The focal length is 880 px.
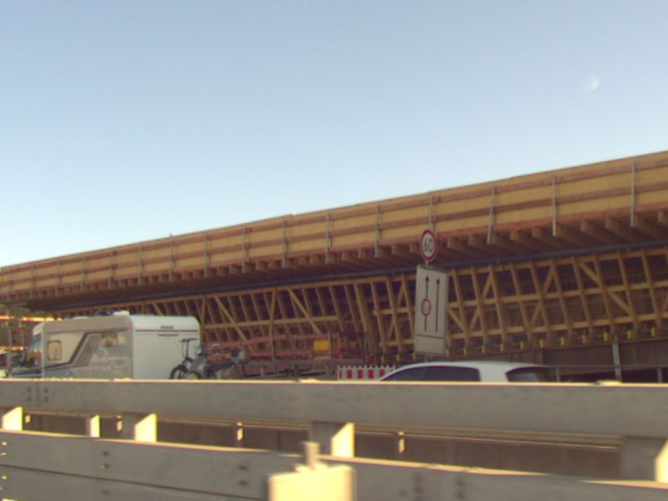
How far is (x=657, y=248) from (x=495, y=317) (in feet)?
22.9

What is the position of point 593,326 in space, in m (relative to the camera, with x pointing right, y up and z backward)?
(6.71, -1.91, -22.59)

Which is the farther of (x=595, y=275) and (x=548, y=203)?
(x=595, y=275)

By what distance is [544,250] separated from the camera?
930 inches

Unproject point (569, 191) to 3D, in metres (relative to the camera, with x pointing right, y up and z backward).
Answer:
(5.43, 1.30, -20.50)

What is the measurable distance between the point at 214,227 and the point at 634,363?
47.7ft

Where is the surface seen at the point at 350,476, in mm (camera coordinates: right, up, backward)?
(183, -2453, -9678)

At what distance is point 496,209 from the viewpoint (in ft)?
71.2

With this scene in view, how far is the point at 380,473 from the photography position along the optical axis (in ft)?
31.5

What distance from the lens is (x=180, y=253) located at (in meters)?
29.8

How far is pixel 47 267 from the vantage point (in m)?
35.5

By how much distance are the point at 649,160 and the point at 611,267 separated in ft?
19.5

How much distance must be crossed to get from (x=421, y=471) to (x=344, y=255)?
15.8m

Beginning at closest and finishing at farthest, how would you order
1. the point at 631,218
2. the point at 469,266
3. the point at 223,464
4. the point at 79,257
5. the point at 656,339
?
the point at 223,464 → the point at 631,218 → the point at 656,339 → the point at 469,266 → the point at 79,257

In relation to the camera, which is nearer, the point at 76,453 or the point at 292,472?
the point at 292,472

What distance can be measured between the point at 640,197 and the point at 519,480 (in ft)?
40.4

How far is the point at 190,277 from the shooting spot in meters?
29.8

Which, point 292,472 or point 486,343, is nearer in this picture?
point 292,472

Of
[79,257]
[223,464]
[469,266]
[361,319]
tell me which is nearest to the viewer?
[223,464]

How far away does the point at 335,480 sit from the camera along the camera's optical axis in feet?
30.9

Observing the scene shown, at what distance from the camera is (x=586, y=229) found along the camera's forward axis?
69.5 ft

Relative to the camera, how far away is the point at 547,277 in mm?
22998

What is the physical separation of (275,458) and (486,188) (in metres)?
12.7
